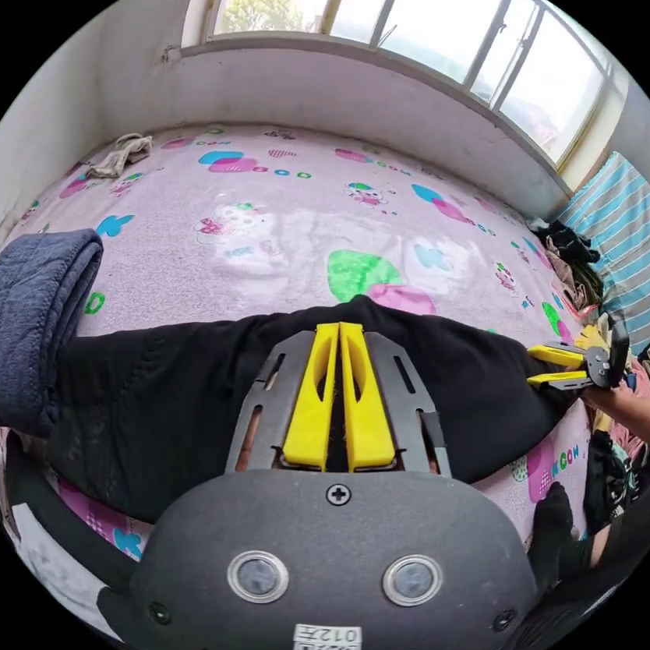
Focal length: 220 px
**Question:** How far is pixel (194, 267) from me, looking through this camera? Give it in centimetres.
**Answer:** Around 34.9 cm.

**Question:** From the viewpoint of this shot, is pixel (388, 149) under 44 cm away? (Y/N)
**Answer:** N

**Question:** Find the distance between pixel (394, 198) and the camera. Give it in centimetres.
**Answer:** Around 65.8 cm.

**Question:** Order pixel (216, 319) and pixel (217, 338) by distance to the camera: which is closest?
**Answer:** Looks like pixel (217, 338).

